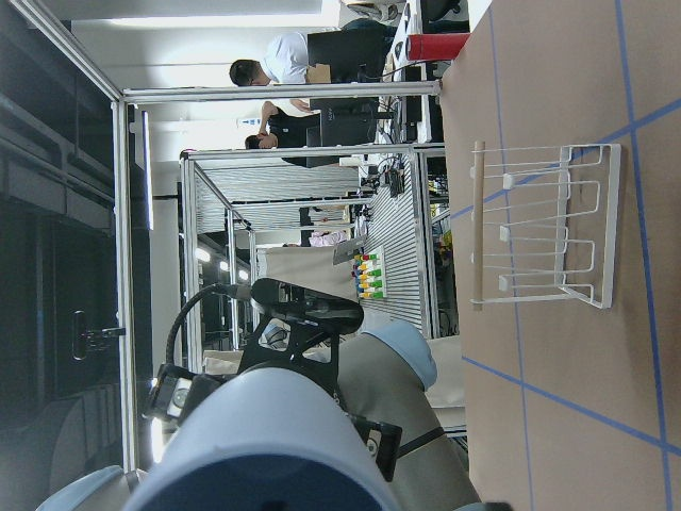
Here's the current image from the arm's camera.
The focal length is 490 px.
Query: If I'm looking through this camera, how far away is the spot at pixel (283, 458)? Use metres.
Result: 0.180 m.
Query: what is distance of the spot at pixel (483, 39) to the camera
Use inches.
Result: Depth: 43.0 in.
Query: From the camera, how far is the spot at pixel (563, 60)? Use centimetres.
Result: It's 77.5 cm away.
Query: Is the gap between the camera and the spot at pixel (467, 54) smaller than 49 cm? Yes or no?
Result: no
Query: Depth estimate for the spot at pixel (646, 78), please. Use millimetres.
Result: 592 mm or so.
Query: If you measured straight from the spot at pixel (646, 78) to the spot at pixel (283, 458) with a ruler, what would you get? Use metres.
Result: That's roughly 0.637 m.
